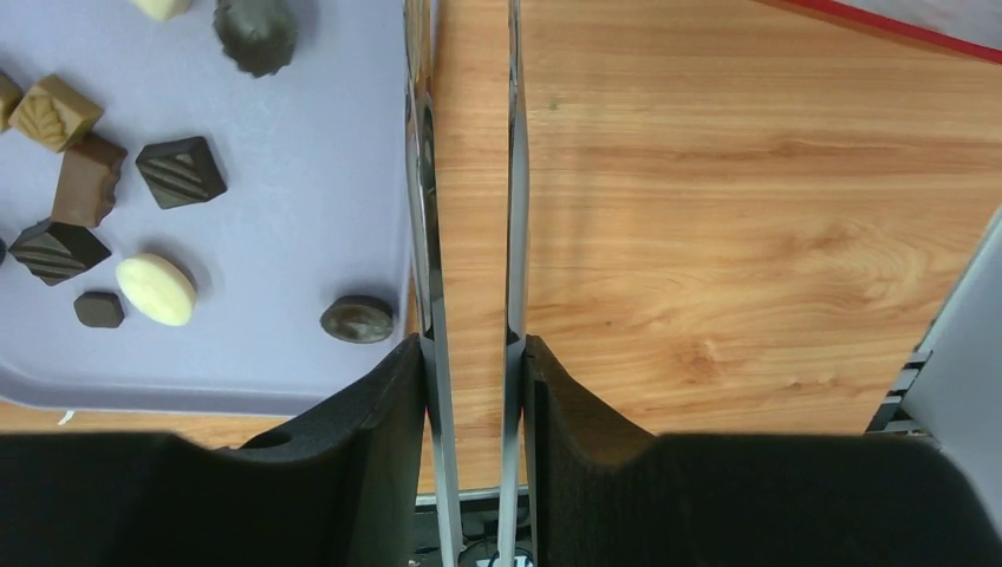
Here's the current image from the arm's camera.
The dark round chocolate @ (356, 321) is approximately 0.025 meters in width.
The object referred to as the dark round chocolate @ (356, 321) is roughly 0.037 meters long.
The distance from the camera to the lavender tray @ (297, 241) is 0.251 meters.
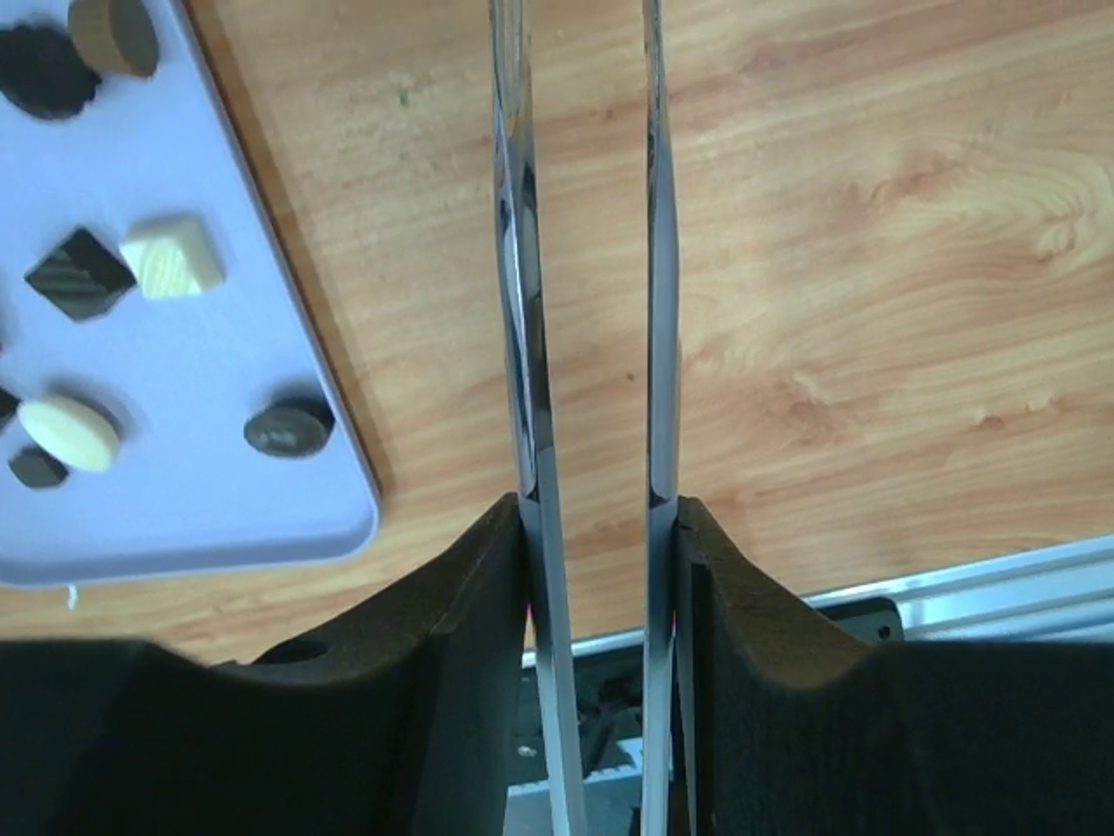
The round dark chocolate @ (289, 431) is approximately 0.024 meters in width.
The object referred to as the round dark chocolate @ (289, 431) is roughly 0.038 meters long.
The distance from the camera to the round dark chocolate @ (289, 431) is 0.308 meters.
